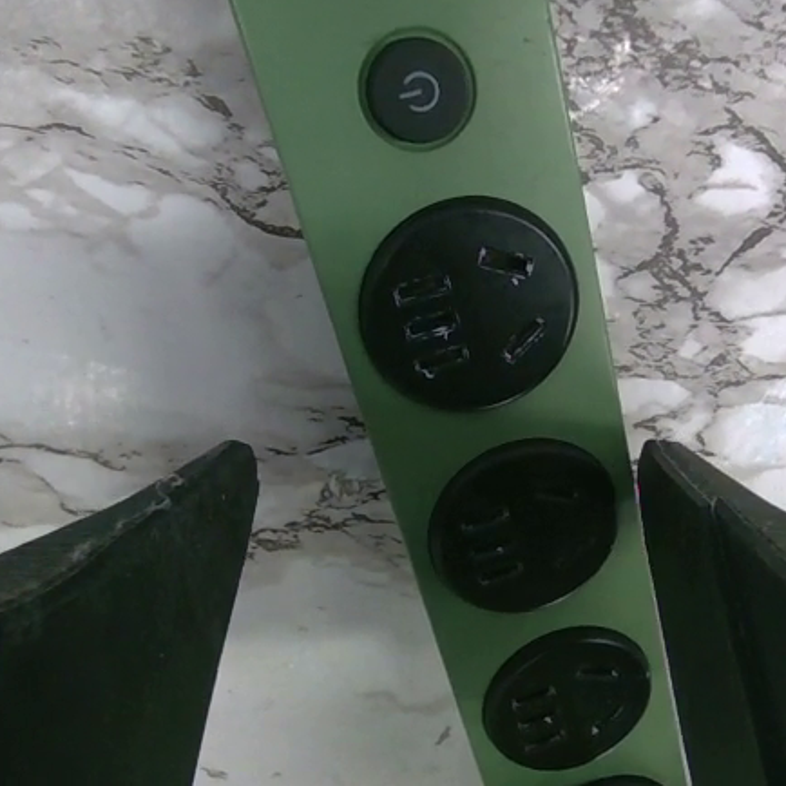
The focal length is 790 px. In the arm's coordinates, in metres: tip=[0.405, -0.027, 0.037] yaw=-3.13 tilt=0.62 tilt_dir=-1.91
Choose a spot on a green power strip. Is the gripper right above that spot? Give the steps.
Green power strip: at (393, 15)
Spot straight below the gripper: (451, 459)
Offset right in the image: about -0.010 m
Offset up in the image: about 0.075 m
Image right, in the arm's axes = (cos(yaw), sin(yaw)) = (cos(-3.13), sin(-3.13)) = (-1.000, -0.012)
Image up, in the arm's axes = (-sin(yaw), cos(yaw)) = (0.012, -1.000)
Move = offset right * image right + offset up * image up = -0.010 * (-1.000, -0.012) + 0.075 * (0.012, -1.000) = (0.011, -0.075) m
New position = tip + move = (0.405, -0.027) + (0.011, -0.075) = (0.416, -0.102) m
Length of the move = sqrt(0.011^2 + (-0.075)^2) = 0.076 m
Lined up (within 0.02 m)? 0.076 >= 0.02, so no
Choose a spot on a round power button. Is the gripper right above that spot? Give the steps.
Round power button: at (415, 75)
Spot straight below the gripper: (451, 459)
Offset right in the image: about -0.007 m
Offset up in the image: about 0.068 m
Image right, in the arm's axes = (cos(yaw), sin(yaw)) = (cos(-3.13), sin(-3.13)) = (-1.000, -0.012)
Image up, in the arm's axes = (-sin(yaw), cos(yaw)) = (0.012, -1.000)
Move = offset right * image right + offset up * image up = -0.007 * (-1.000, -0.012) + 0.068 * (0.012, -1.000) = (0.008, -0.068) m
New position = tip + move = (0.405, -0.027) + (0.008, -0.068) = (0.413, -0.095) m
Length of the move = sqrt(0.008^2 + (-0.068)^2) = 0.068 m
Lined up (within 0.02 m)? 0.068 >= 0.02, so no
